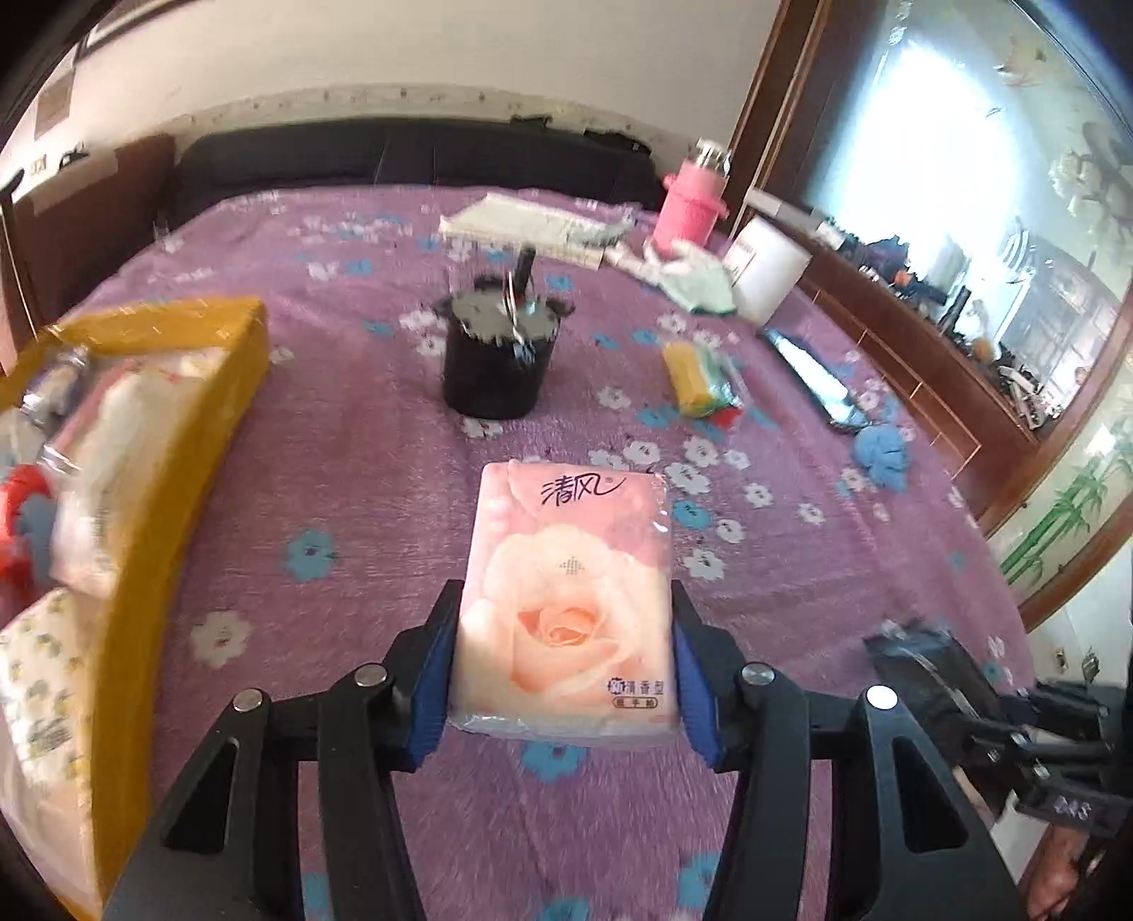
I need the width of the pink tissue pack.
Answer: 5.3 cm.
